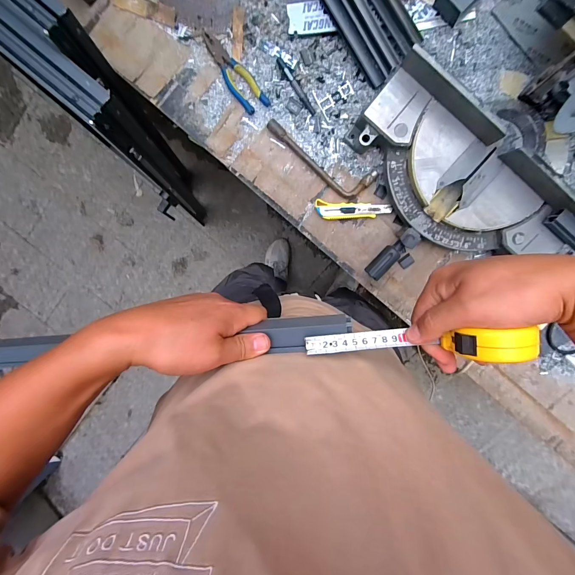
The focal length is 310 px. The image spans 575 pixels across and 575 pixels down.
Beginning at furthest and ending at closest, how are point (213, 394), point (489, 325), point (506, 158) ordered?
point (506, 158) > point (213, 394) > point (489, 325)

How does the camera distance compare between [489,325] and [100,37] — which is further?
[100,37]

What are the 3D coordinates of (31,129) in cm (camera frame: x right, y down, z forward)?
(-112.1, -69.2, 136.1)

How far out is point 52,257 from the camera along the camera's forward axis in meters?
1.48

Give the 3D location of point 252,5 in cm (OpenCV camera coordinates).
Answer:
(-7.3, -59.7, 66.0)

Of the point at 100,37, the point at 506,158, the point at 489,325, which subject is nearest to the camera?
the point at 489,325

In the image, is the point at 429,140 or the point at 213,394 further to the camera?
the point at 429,140

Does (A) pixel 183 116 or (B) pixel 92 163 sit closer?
(A) pixel 183 116

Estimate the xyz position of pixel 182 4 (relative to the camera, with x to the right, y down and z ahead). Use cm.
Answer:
(-22.2, -60.2, 66.1)

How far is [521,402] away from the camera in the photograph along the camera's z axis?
30.06 inches

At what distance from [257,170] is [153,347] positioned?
0.53 m

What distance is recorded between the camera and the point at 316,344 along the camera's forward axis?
1.030ft

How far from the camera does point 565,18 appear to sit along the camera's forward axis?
47.5cm

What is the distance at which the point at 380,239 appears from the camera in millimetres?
709

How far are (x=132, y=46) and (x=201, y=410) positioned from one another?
78.8cm

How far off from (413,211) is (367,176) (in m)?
0.12

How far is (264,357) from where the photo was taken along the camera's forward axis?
0.32 metres

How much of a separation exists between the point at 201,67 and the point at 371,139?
1.329ft

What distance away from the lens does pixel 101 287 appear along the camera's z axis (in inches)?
59.17

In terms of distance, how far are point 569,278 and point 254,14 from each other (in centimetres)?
77.0

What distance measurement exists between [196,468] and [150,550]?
0.05 meters

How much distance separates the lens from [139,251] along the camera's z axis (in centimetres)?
145.9

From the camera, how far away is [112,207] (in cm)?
141.9
